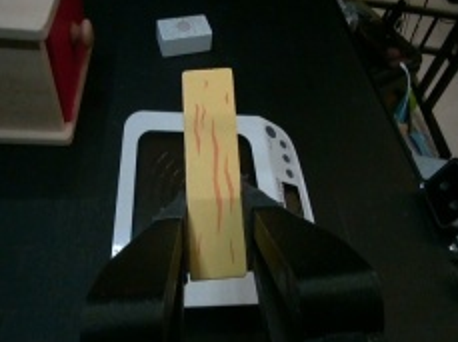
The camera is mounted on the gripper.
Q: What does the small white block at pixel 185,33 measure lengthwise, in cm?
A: The estimated length of the small white block at pixel 185,33 is 7.1 cm.
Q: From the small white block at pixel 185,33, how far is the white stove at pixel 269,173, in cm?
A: The 3D distance between the small white block at pixel 185,33 and the white stove at pixel 269,173 comes to 19.8 cm.
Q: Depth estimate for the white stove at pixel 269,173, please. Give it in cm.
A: The white stove at pixel 269,173 appears at a camera distance of 29.5 cm.
